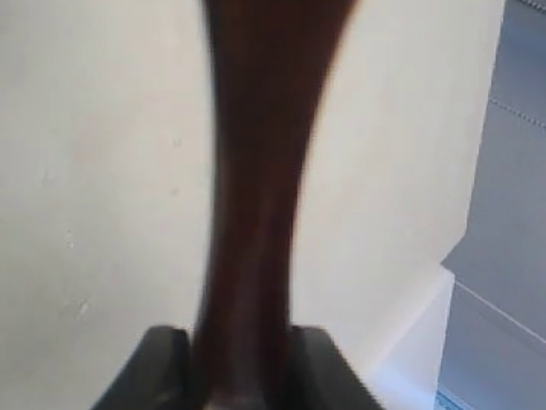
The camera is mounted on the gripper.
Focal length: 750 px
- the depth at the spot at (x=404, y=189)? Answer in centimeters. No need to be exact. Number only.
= 43
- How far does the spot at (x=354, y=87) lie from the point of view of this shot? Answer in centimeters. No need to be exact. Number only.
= 32
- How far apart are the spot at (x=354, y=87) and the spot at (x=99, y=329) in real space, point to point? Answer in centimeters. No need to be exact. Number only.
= 14
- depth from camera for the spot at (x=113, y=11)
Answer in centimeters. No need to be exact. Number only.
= 19
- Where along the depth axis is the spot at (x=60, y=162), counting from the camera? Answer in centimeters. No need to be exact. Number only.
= 20
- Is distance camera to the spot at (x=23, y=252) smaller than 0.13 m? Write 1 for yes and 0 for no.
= 0
